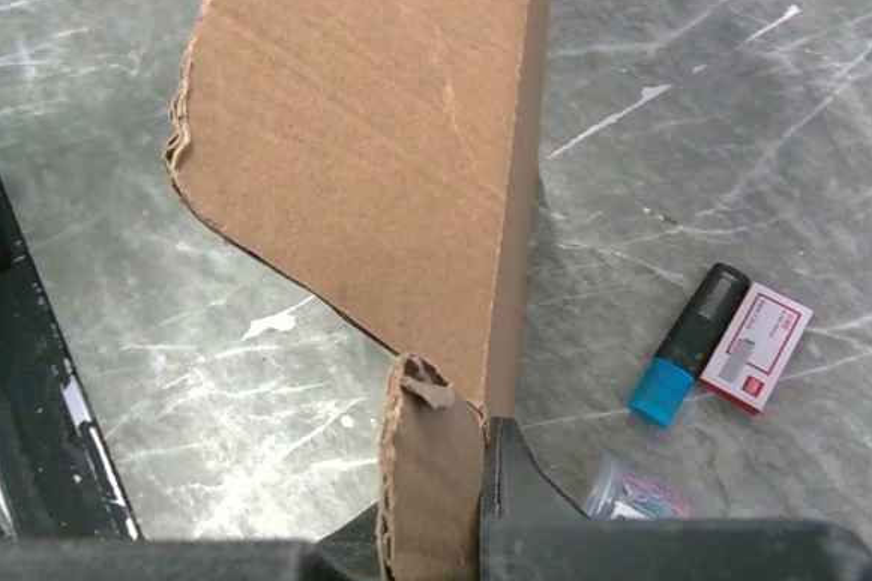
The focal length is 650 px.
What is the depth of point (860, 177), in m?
0.412
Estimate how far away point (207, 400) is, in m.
0.399
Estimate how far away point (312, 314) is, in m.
0.411
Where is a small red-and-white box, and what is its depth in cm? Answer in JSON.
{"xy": [770, 322], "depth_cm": 37.0}
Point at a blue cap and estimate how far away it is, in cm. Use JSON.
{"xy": [664, 386], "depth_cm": 36.5}
